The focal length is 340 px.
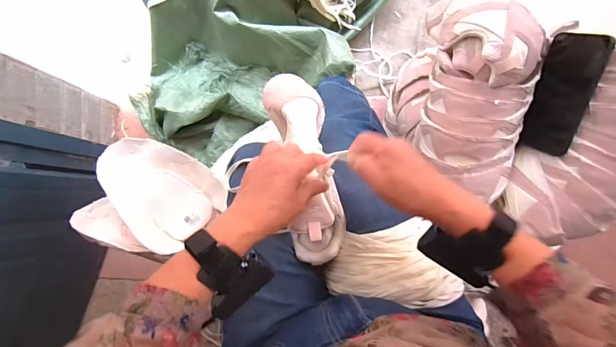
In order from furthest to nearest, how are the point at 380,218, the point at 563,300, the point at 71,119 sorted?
the point at 71,119 > the point at 380,218 > the point at 563,300

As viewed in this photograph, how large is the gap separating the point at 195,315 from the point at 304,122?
0.824 ft

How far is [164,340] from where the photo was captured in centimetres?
26.5

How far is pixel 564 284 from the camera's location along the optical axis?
0.26 meters

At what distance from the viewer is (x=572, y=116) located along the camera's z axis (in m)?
0.49

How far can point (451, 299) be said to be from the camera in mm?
426

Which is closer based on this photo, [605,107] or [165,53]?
[605,107]

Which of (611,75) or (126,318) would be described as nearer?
(126,318)

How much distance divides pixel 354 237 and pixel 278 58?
0.54m

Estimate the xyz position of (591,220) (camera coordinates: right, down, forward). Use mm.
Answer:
(430, 72, 513)

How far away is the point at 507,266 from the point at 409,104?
0.47m

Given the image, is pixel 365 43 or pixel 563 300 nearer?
pixel 563 300

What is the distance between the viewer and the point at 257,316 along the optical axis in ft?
1.44

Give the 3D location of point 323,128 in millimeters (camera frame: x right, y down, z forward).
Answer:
(23, -66, 500)

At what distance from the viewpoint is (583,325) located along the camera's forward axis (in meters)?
0.25

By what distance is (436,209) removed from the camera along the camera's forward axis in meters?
0.30

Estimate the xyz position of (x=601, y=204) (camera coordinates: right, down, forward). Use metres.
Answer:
(0.421, 0.044, 0.485)

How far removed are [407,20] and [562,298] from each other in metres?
0.90

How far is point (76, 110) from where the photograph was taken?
833 mm

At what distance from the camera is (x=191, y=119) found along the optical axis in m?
0.83

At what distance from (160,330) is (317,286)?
267mm

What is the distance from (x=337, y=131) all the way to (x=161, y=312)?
12.82 inches

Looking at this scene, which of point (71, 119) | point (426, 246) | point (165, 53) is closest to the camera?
point (426, 246)
